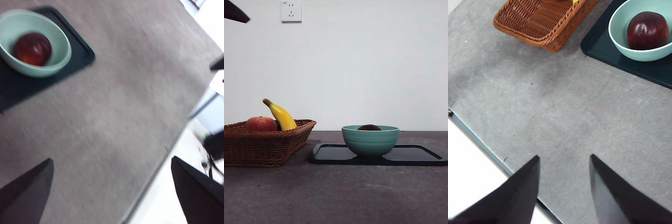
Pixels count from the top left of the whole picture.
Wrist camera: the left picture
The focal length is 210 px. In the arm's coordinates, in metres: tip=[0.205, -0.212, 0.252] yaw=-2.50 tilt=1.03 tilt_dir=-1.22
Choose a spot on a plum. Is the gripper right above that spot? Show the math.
Plum: at (32, 48)
Spot straight below the gripper: (43, 220)
Offset right in the picture ~ -0.074 m
Offset up in the picture ~ 0.242 m
Picture right, in the arm's axes = (cos(yaw), sin(yaw)) = (cos(-2.50), sin(-2.50)) = (-0.801, -0.598)
Picture up, in the arm's axes = (-sin(yaw), cos(yaw)) = (0.598, -0.801)
Move = offset right * picture right + offset up * picture up = -0.074 * (-0.801, -0.598) + 0.242 * (0.598, -0.801) = (0.204, -0.150) m
New position = tip + move = (0.205, -0.212) + (0.204, -0.150) = (0.409, -0.362) m
Length of the move = sqrt(0.204**2 + (-0.150)**2) = 0.253 m
Lined up (within 0.02 m)? 0.253 >= 0.02, so no
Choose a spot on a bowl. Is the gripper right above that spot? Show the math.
Bowl: at (61, 56)
Spot straight below the gripper: (43, 220)
Offset right in the picture ~ -0.026 m (as if seen from straight overhead; perspective puts the point's pixel right of the landing spot)
Offset up in the picture ~ 0.264 m
Picture right, in the arm's axes = (cos(yaw), sin(yaw)) = (cos(-2.50), sin(-2.50)) = (-0.801, -0.598)
Picture up, in the arm's axes = (-sin(yaw), cos(yaw)) = (0.598, -0.801)
Move = offset right * picture right + offset up * picture up = -0.026 * (-0.801, -0.598) + 0.264 * (0.598, -0.801) = (0.179, -0.196) m
New position = tip + move = (0.205, -0.212) + (0.179, -0.196) = (0.384, -0.408) m
Length of the move = sqrt(0.179**2 + (-0.196)**2) = 0.265 m
Lined up (within 0.02 m)? 0.265 >= 0.02, so no
